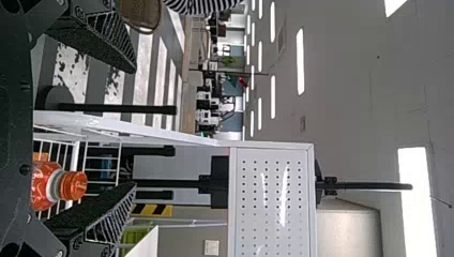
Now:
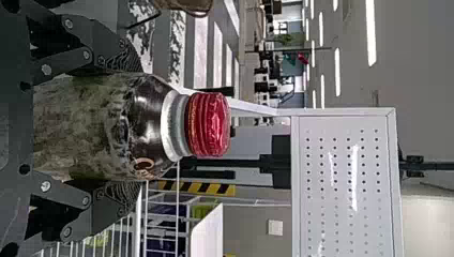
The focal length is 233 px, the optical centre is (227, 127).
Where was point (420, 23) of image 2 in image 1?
[336, 64]
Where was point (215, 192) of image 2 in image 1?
[151, 213]
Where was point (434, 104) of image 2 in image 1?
[345, 131]
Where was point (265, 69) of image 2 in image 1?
[207, 87]
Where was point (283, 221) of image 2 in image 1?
[219, 240]
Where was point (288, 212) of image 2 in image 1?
[224, 230]
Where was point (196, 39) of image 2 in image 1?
[139, 52]
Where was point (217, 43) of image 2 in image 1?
[162, 58]
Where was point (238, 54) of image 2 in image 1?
[182, 70]
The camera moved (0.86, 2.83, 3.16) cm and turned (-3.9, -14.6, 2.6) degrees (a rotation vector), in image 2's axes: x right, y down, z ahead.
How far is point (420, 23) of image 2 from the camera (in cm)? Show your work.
Match in image 1: (336, 64)
Lens distortion: small
With the camera's turn undone = (336, 64) rotated by (3.9, 14.6, -2.6) degrees = (420, 26)
Disparity in y = 26 - 23 = 3 px, too small to triangulate
Depth by eye ≈ 260.6 cm
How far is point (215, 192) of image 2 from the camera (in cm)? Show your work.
Match in image 1: (151, 213)
Lens distortion: small
With the camera's turn undone = (151, 213) rotated by (3.9, 14.6, -2.6) degrees = (217, 194)
Disparity in x = 217 - 215 = 2 px, too small to triangulate
Depth by eye ≈ 215.7 cm
